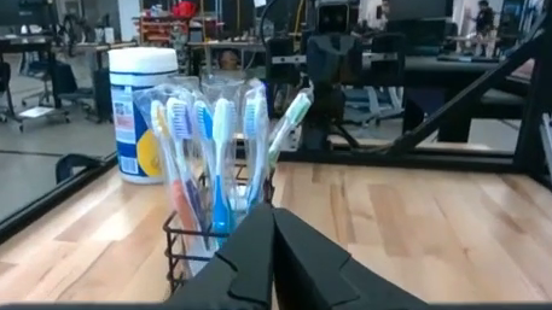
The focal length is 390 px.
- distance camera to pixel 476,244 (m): 0.398
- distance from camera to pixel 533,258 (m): 0.377
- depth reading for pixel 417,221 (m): 0.438
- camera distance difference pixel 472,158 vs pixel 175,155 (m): 0.296
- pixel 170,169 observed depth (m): 0.290
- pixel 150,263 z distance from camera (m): 0.367
